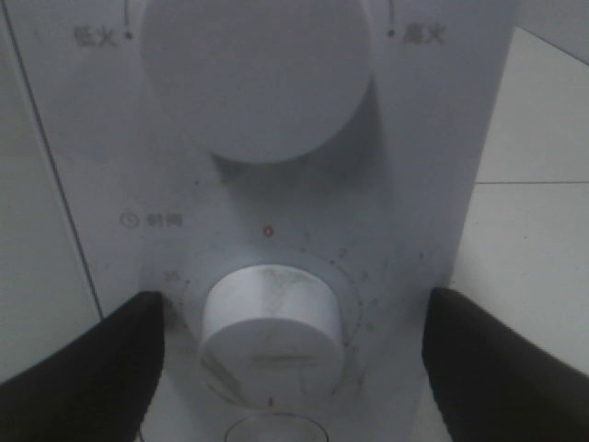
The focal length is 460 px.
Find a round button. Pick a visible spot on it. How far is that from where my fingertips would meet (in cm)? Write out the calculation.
Where the fingertips would meet: at (295, 322), depth ≈ 12.0 cm
Round button: at (271, 428), depth ≈ 15.3 cm
Forward = object depth − fingertip depth = 15.3 − 12.0 = 3.3 cm
Right of the fingertips ≈ -0.8 cm
Down from the fingertips ≈ 4.3 cm
Distance = √(forward² + right² + down²) = √(3.3² + (-0.8)² + 4.3²) = 5.5 cm
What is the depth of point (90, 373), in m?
0.08
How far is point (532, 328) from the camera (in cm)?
26.4
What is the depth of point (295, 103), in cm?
7.5
